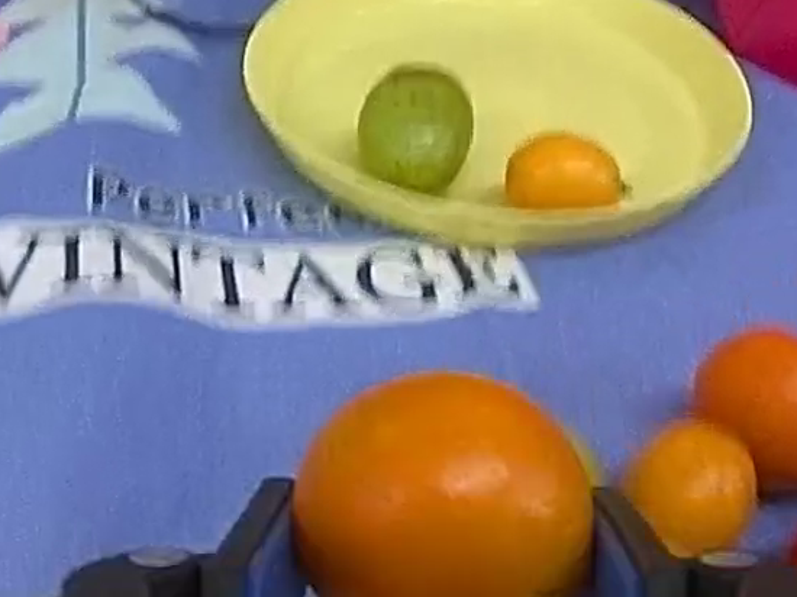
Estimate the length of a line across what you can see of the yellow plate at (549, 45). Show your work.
True size ≈ 17.9 cm
Edges: (249, 98), (749, 98)
Size in the image = 749 - 249 = 500 px
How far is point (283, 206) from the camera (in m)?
0.339
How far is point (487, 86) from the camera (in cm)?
40.5
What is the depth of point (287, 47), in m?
0.397
